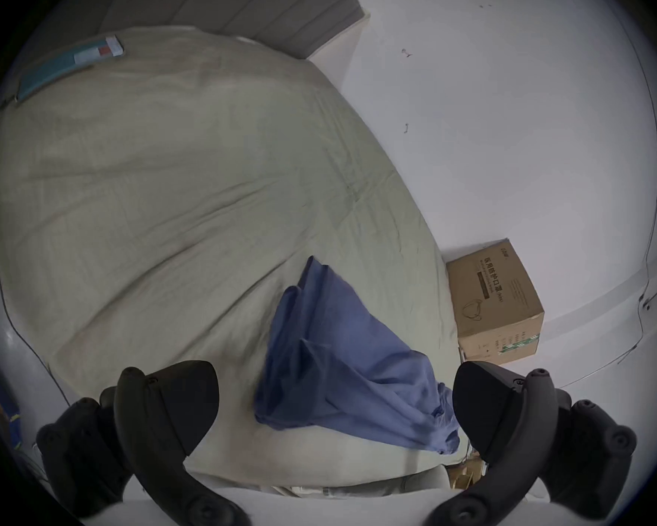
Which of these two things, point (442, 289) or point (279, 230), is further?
point (442, 289)

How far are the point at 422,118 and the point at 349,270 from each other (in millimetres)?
964

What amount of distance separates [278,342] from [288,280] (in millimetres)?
60

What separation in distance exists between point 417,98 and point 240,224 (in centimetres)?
105.1

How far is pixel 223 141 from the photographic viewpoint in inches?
7.46

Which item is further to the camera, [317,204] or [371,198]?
[371,198]

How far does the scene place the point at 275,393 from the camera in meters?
0.14

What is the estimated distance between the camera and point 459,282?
1152 millimetres

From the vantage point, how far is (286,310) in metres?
0.19

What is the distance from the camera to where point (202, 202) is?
15.3cm

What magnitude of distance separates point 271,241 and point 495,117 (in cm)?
120.1

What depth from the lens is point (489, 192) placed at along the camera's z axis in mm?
926

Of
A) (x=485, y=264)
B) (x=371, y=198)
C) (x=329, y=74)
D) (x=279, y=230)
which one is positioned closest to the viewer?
(x=279, y=230)

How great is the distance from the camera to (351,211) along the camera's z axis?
36.7cm

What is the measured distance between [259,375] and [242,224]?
0.421 feet

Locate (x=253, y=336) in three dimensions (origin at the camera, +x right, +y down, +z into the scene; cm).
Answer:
(-5.8, 5.6, 15.1)

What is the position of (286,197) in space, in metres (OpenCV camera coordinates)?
(-0.050, -0.078, 0.243)

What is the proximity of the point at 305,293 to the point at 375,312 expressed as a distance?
0.484ft

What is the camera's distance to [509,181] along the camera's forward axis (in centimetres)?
83.4

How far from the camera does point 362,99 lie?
2.669 ft

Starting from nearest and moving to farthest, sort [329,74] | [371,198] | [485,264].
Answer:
[371,198], [329,74], [485,264]

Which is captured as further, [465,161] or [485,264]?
[485,264]

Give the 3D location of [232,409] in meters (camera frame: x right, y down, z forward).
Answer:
(-0.067, 0.100, 0.114)
